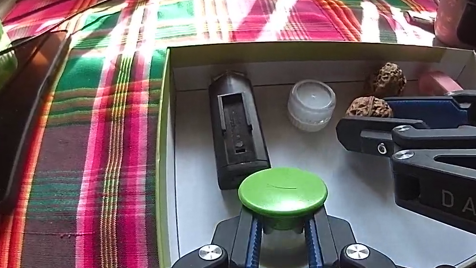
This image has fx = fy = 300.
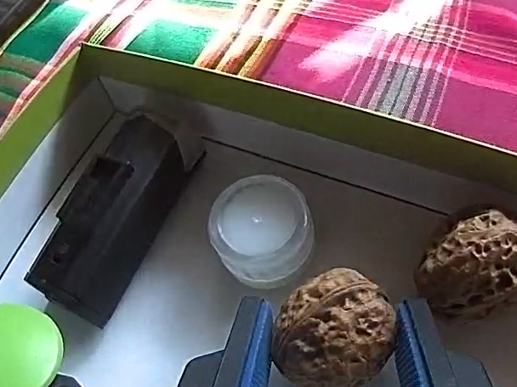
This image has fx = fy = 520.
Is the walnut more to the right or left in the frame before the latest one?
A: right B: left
A
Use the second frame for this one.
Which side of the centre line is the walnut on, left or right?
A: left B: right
B
